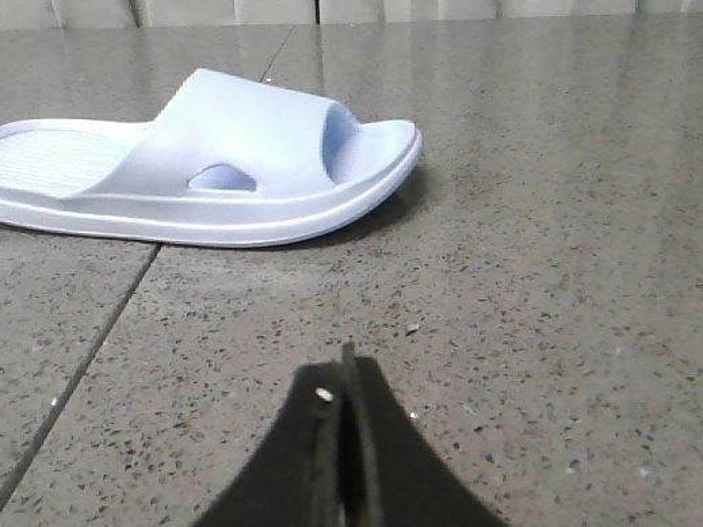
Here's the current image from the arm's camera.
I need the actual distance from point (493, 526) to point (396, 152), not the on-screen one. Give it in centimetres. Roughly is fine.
26 centimetres
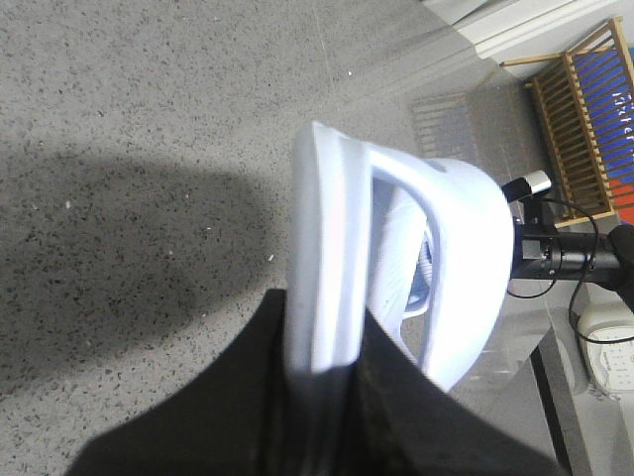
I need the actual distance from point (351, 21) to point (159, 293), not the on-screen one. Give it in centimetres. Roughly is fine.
45 centimetres
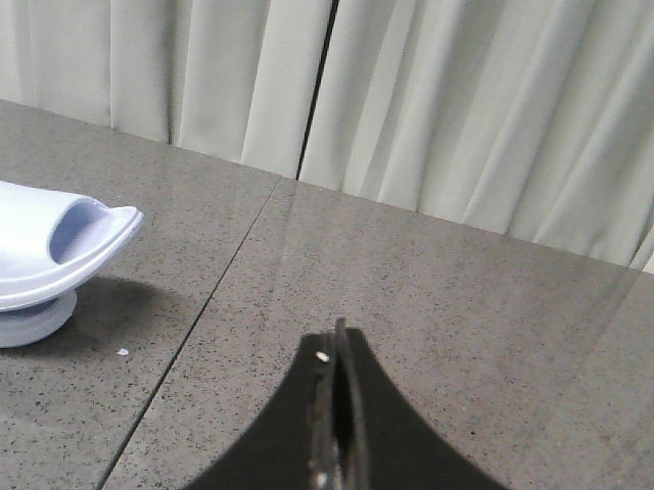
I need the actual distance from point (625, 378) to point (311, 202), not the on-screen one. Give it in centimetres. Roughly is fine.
42 centimetres
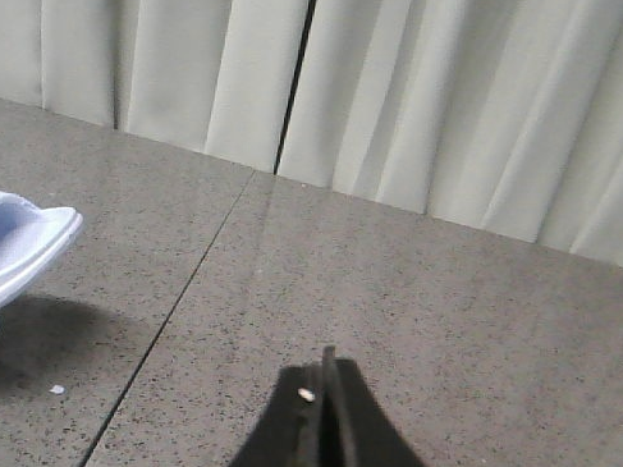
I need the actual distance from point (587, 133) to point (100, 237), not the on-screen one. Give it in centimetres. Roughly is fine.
53 centimetres
